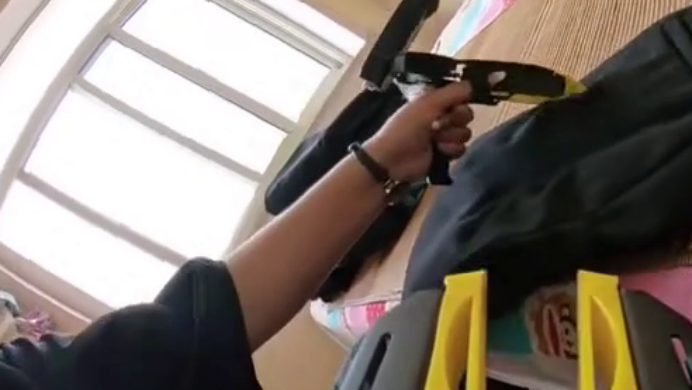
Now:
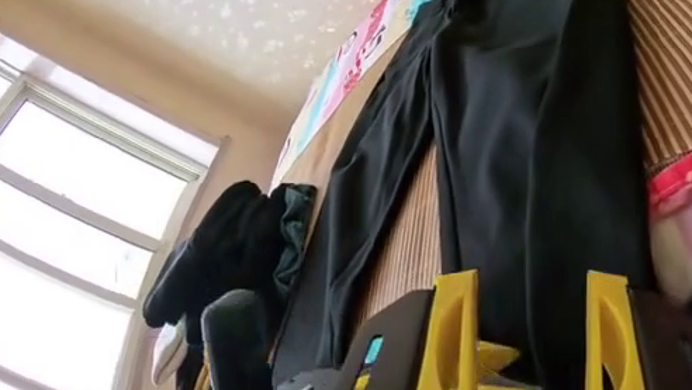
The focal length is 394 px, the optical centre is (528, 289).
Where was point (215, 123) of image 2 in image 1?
[365, 16]
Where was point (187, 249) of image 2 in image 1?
[318, 144]
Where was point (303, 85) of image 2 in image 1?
out of view
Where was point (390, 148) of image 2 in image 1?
hidden
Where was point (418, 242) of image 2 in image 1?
hidden
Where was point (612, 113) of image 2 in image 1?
out of view
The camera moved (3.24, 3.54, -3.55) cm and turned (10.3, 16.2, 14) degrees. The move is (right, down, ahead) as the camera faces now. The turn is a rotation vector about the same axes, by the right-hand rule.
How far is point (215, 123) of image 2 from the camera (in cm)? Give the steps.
Match in image 1: (365, 16)
Lens distortion: too large to triangulate
Depth by eye ≈ 148.0 cm
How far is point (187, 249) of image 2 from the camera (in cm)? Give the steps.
Match in image 1: (318, 144)
Lens distortion: too large to triangulate
Depth by eye ≈ 53.2 cm
